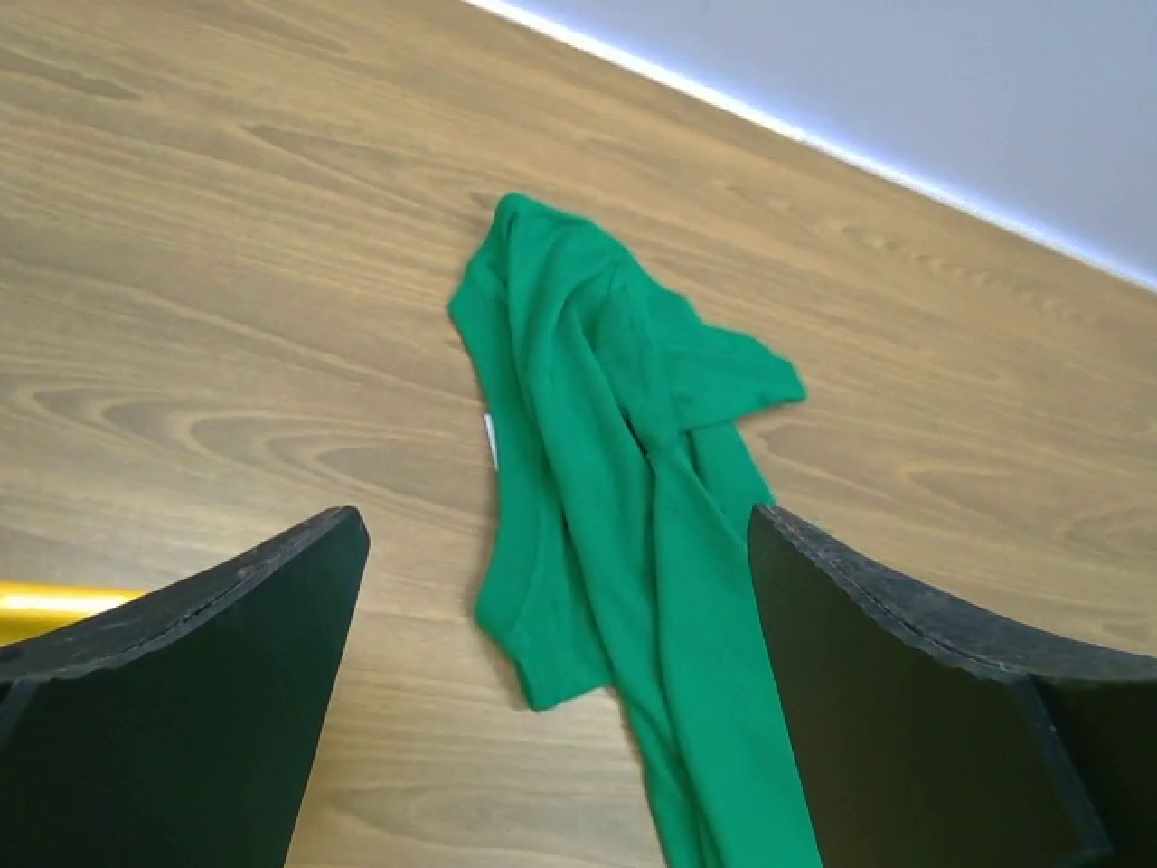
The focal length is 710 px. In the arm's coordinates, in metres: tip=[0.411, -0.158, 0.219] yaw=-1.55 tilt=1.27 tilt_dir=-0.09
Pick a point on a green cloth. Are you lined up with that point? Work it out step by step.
Green cloth: pixel (617, 586)
Where the gripper would land if it went straight down: (428, 626)
Offset right in the image ~ 0.088 m
Offset up in the image ~ 0.020 m
Image right, in the arm's axes = (cos(yaw), sin(yaw)) = (cos(-1.55), sin(-1.55)) = (0.021, -1.000)
Image up, in the arm's axes = (-sin(yaw), cos(yaw)) = (1.000, 0.021)
Move = offset right * image right + offset up * image up = 0.088 * (0.021, -1.000) + 0.020 * (1.000, 0.021) = (0.022, -0.088) m
Goal = tip + move = (0.411, -0.158) + (0.022, -0.088) = (0.433, -0.246) m
Distance to move = sqrt(0.022**2 + (-0.088)**2) = 0.091 m
Lined up (within 0.02 m)? 0.091 >= 0.02, so no
